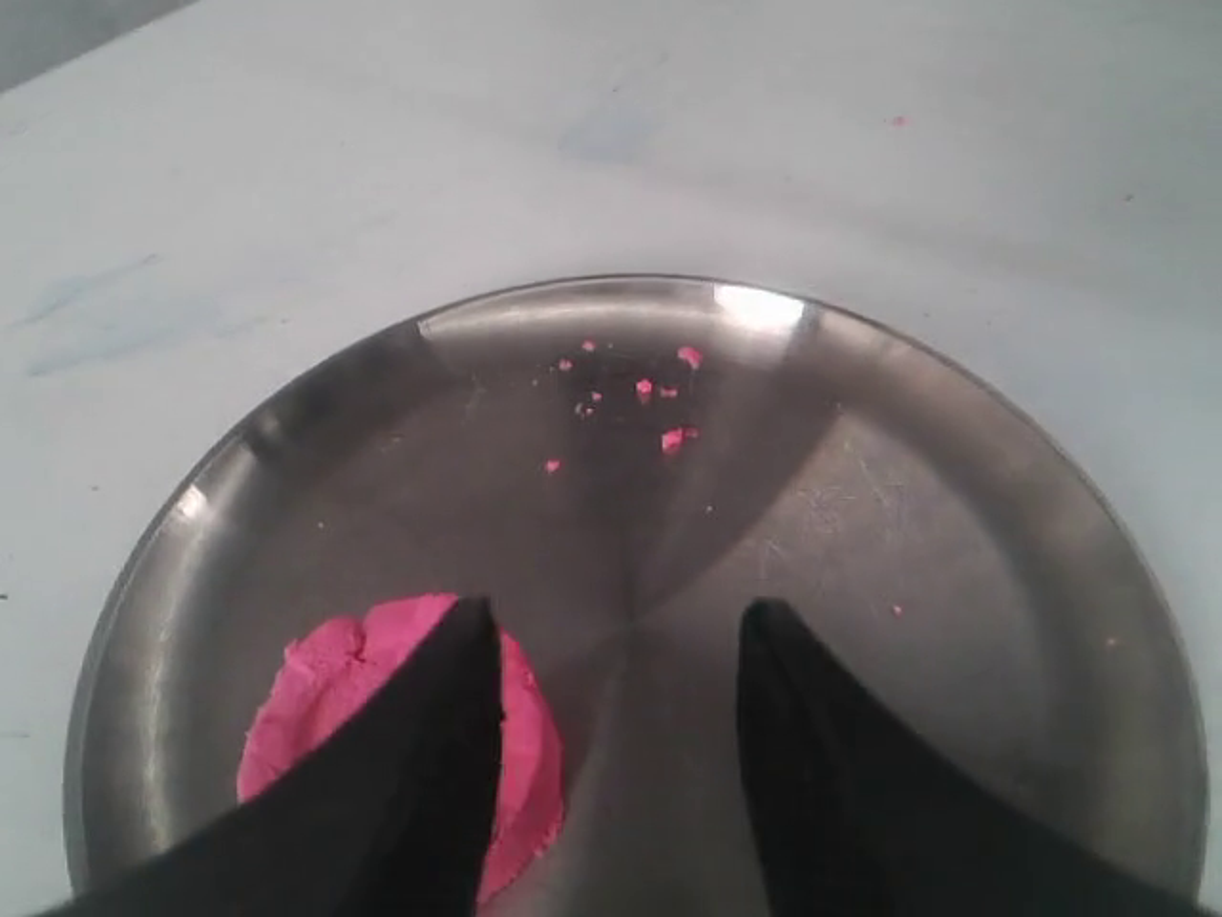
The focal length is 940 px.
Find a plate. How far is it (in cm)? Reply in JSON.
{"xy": [804, 457], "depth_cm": 28.7}
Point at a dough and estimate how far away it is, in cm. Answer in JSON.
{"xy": [346, 660], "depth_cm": 21.7}
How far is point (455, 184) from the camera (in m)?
0.399
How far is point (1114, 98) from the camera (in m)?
0.432
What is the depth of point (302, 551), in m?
0.267
